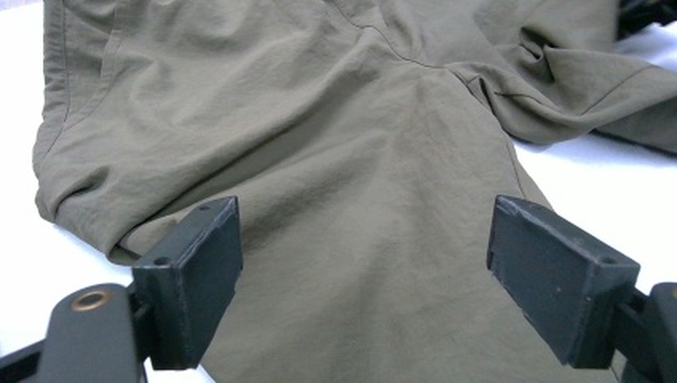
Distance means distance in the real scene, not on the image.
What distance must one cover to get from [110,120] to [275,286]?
6.81 inches

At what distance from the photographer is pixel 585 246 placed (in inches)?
2.70

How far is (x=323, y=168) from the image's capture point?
0.21 m

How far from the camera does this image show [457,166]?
0.653 feet

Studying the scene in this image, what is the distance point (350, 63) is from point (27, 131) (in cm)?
22.9

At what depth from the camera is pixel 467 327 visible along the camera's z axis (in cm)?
16.3

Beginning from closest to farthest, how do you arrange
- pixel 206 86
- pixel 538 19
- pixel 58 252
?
1. pixel 58 252
2. pixel 206 86
3. pixel 538 19

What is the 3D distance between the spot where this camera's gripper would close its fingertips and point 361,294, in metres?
0.07

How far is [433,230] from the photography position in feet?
0.63

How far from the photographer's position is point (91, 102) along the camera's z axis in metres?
0.25

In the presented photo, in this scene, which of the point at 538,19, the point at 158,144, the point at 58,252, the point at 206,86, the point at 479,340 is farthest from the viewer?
the point at 538,19

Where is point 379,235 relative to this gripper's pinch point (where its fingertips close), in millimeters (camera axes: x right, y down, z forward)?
(13, 17, 80)

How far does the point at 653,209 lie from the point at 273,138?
0.784ft

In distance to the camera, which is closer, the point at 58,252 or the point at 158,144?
the point at 58,252

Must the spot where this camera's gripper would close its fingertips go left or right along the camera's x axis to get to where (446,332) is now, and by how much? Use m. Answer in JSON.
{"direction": "right", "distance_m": 0.042}

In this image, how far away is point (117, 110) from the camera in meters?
0.25

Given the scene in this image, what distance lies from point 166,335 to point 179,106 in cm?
22.0

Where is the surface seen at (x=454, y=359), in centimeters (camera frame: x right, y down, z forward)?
(5.3, 7.7, 15.8)

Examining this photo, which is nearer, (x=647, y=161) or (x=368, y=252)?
(x=368, y=252)

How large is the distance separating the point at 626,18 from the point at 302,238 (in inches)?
14.04

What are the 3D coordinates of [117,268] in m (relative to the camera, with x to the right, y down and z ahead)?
(-0.115, 0.040, 0.179)

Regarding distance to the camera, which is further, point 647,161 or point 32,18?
point 32,18

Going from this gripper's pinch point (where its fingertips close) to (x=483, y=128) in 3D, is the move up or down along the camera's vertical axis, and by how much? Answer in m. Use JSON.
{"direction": "up", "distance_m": 0.045}

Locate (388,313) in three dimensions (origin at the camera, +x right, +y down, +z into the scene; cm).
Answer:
(2.5, 5.9, 16.9)

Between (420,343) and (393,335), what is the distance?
1.3 centimetres

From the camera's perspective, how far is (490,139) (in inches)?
7.89

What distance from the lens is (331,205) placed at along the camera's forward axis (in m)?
0.20
